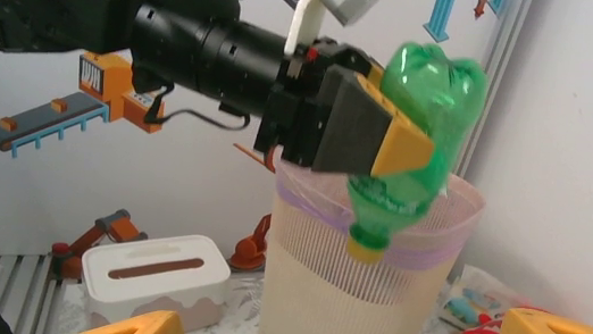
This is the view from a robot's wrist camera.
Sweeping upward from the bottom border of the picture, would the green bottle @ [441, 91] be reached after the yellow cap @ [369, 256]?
yes

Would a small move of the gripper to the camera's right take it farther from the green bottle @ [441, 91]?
no

